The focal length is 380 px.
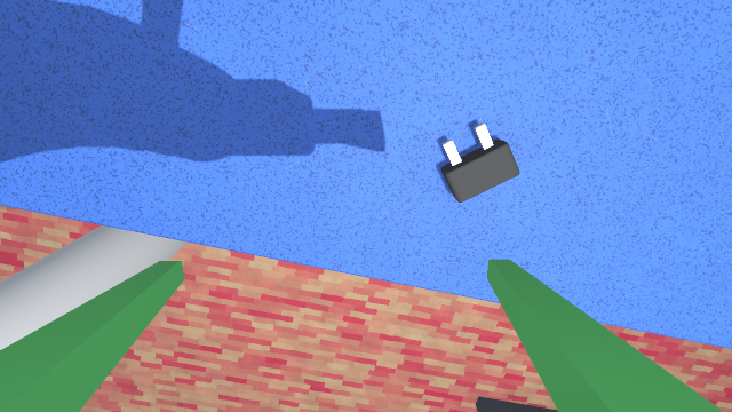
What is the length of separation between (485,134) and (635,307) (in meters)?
0.190

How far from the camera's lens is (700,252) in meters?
0.278

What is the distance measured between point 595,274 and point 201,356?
1.282 meters

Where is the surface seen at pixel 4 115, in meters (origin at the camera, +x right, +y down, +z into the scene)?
(-0.233, -0.059, 0.243)

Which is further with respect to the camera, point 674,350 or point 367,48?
point 674,350

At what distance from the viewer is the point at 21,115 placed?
0.243 m

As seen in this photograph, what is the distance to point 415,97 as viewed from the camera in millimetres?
241

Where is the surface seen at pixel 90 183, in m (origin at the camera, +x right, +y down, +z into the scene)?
(-0.188, -0.015, 0.258)

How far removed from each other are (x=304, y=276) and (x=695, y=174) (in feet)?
3.334

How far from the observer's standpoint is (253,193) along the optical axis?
26.1 cm

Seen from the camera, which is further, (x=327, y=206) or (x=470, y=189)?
(x=327, y=206)

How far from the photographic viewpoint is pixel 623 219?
269 mm

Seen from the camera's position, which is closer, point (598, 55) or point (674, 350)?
point (598, 55)

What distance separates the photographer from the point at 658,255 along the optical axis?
0.914ft

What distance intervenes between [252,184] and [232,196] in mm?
16

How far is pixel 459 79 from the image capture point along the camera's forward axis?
23.8 cm

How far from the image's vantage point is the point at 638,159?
0.255 metres
